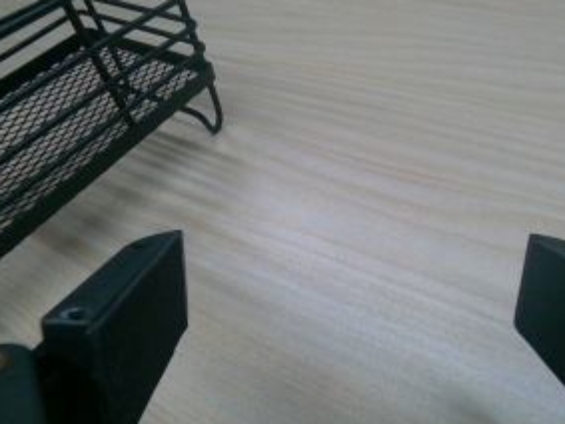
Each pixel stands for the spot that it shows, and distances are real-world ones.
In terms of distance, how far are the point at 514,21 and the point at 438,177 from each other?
0.128 m

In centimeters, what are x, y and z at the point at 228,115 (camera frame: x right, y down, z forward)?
(-2.5, -4.6, 21.1)

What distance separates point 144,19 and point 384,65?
0.399ft

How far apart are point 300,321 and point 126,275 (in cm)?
7.4

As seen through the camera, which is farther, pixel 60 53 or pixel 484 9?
pixel 484 9

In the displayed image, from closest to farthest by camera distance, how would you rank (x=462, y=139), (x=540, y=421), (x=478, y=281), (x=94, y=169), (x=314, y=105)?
(x=540, y=421)
(x=478, y=281)
(x=94, y=169)
(x=462, y=139)
(x=314, y=105)

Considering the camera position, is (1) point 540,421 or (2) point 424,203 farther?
(2) point 424,203

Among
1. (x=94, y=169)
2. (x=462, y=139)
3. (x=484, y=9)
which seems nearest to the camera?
(x=94, y=169)

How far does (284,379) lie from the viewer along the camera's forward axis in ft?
0.409

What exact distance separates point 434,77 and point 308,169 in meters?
0.083

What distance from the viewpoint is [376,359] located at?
124 mm

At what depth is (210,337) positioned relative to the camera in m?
0.137

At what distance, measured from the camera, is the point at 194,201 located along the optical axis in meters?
0.177

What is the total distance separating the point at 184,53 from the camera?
0.258 metres

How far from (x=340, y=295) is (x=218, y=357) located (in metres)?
0.042

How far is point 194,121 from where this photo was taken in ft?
0.695

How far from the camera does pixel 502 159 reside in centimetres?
16.5

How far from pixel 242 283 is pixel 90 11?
14.3cm

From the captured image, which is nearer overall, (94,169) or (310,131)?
(94,169)

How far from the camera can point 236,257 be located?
0.156 meters

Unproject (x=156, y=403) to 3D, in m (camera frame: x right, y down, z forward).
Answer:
(-0.036, 0.055, 0.127)

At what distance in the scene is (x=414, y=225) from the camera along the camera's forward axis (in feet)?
0.498

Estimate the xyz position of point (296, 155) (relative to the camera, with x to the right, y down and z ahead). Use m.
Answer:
(0.006, -0.024, 0.185)
